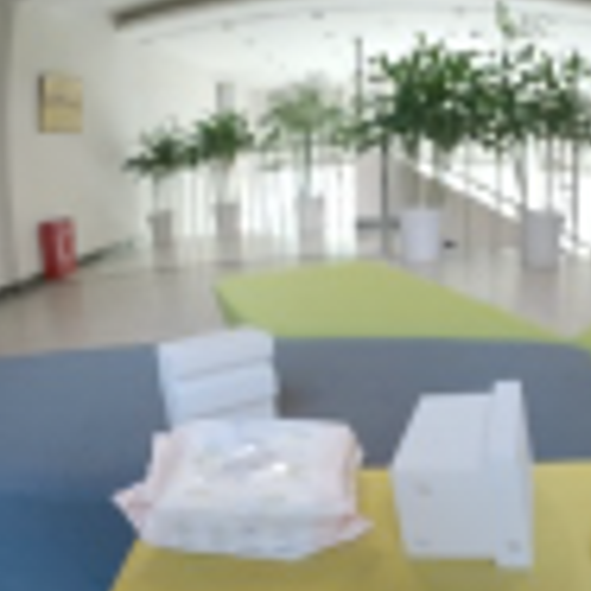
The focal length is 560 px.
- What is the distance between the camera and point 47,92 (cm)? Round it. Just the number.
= 499
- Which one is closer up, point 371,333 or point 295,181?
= point 371,333
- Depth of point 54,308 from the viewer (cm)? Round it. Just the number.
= 380
